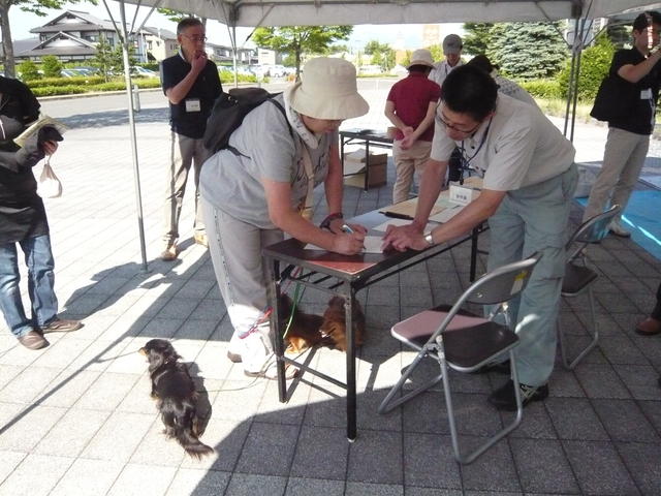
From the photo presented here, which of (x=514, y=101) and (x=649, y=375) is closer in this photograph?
(x=514, y=101)

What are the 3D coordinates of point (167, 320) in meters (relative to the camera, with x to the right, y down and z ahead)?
(-1.06, 0.48, 3.44)

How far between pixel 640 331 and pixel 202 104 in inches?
141

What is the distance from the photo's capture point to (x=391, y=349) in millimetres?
3076

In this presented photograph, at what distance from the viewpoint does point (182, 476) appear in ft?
6.93

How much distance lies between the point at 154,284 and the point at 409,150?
9.08 feet

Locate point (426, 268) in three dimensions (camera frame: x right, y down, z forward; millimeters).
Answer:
(783, 165, 4312)

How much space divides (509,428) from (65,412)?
207 cm

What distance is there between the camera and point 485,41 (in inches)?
955

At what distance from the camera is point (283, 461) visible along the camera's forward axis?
2.20 m

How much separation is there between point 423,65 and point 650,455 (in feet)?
13.2

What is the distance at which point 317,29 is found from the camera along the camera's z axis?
795 inches

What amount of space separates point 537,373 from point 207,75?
11.2 ft

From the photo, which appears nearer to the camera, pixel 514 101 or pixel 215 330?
pixel 514 101

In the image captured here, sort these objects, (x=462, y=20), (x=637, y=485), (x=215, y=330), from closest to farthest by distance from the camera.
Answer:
1. (x=637, y=485)
2. (x=215, y=330)
3. (x=462, y=20)

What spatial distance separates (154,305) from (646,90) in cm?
419

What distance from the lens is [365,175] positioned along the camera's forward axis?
22.6ft

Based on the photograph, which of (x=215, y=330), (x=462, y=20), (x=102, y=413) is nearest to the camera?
(x=102, y=413)

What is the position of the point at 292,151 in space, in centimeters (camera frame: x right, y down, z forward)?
(-15, -38, 208)

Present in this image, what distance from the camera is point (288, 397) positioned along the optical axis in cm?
264

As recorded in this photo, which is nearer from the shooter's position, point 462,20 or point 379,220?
point 379,220

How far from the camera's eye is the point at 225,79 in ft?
117

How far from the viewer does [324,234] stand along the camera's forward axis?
85.3 inches
